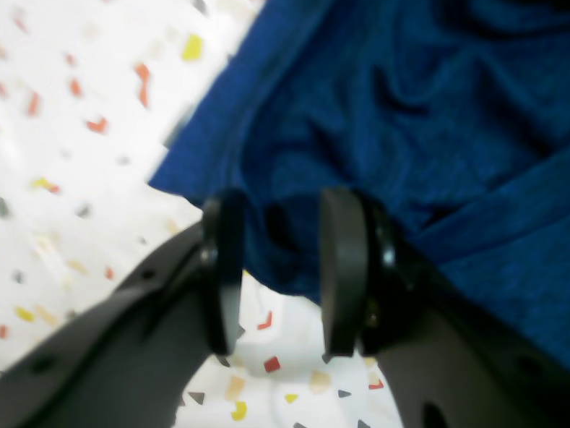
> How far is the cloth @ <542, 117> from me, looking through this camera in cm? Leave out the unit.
13.6
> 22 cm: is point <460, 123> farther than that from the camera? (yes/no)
no
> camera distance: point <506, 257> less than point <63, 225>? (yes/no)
yes
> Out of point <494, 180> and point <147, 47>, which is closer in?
point <494, 180>
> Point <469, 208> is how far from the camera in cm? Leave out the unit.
14.4
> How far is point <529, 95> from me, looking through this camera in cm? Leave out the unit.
13.6
